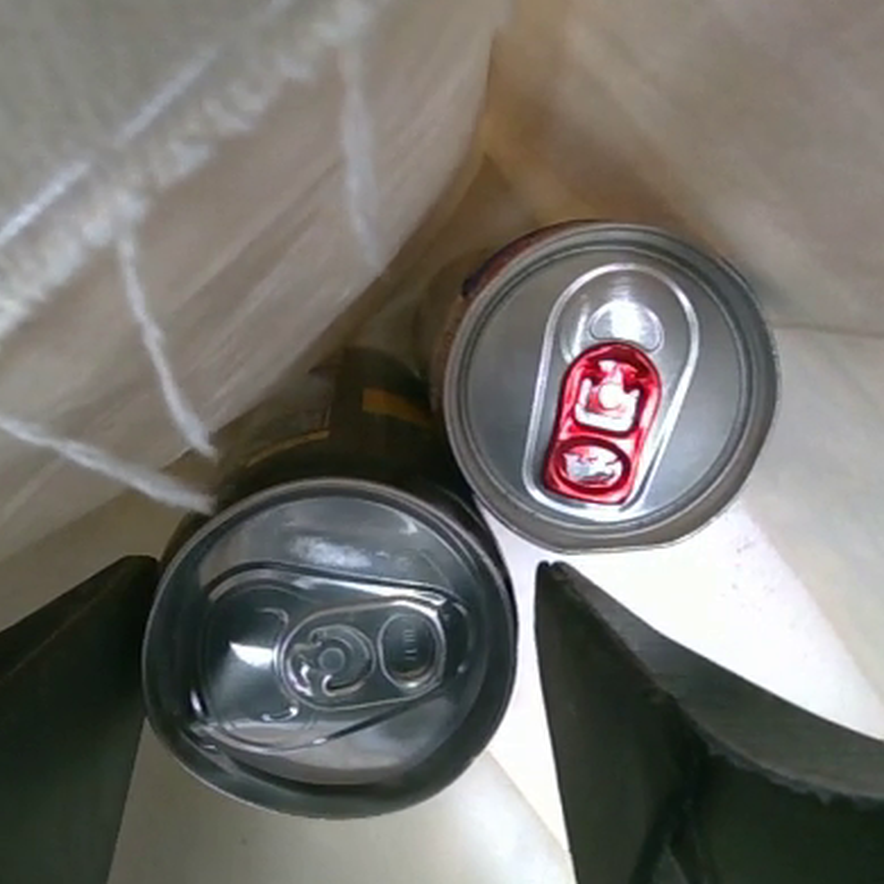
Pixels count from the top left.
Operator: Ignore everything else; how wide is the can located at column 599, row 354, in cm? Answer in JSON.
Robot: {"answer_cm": 5}
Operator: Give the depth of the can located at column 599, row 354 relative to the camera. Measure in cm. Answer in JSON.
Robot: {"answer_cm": 13}
